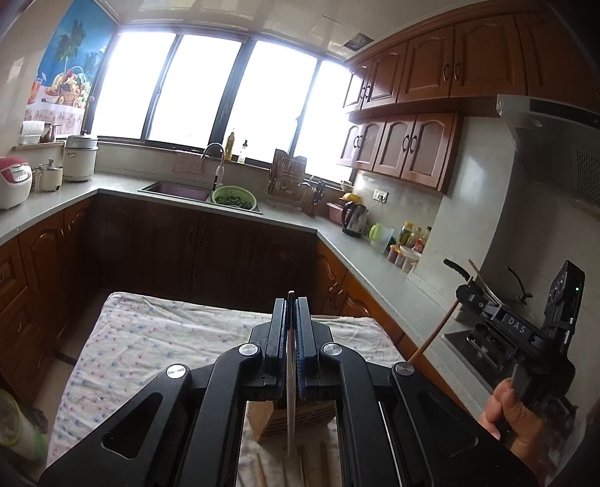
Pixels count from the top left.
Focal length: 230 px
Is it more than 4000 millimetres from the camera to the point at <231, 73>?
no
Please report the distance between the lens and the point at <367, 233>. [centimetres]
Approximately 171.5 centimetres.
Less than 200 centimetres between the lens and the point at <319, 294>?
yes
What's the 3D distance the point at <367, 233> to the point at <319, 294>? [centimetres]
About 68.5 centimetres.
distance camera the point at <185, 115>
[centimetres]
The camera is 162.1 centimetres from the point at <185, 115>.
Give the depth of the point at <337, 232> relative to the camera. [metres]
The depth is 1.566 metres.
